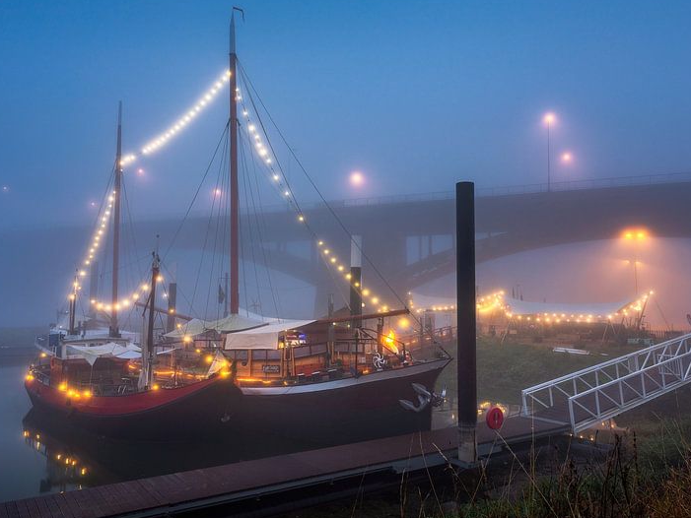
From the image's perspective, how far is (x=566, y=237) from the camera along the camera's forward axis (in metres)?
50.1

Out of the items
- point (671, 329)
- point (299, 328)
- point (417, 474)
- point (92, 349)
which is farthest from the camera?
point (671, 329)

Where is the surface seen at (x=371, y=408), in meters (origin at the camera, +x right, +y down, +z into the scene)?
(0.91, 5.22, 16.85)

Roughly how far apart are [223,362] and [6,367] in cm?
4042

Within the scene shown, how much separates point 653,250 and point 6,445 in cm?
5732

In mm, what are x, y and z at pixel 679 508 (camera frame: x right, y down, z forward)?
(2823, 2110, 4006)

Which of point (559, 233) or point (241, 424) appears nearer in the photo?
point (241, 424)

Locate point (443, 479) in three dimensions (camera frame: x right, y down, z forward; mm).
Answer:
(2406, 5414, 11813)

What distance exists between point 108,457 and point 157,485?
964 centimetres

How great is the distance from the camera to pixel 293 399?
674 inches

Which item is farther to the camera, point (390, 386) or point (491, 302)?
point (491, 302)

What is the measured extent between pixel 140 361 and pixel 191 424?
10740mm

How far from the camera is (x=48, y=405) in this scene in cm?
2451

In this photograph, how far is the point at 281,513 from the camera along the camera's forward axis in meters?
10.3

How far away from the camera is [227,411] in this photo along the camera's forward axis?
17269 millimetres

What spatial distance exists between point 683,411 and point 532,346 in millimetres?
12099

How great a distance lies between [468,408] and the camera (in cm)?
1157

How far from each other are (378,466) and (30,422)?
2181 cm

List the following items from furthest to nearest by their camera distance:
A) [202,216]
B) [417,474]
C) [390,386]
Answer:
[202,216] → [390,386] → [417,474]

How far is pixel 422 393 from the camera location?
16373 mm

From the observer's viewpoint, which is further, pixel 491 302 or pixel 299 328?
pixel 491 302

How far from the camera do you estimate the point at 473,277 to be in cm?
1201

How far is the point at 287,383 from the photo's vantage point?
17329 mm
